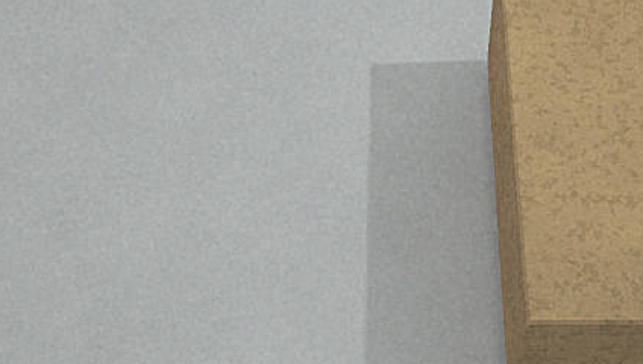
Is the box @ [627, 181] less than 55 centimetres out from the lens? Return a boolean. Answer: True
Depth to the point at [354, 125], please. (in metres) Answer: ~0.330 metres
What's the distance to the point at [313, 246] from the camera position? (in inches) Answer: ~12.0 inches
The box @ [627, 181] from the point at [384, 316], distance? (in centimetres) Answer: ~8.5 centimetres
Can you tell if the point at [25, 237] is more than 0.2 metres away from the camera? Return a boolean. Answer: True
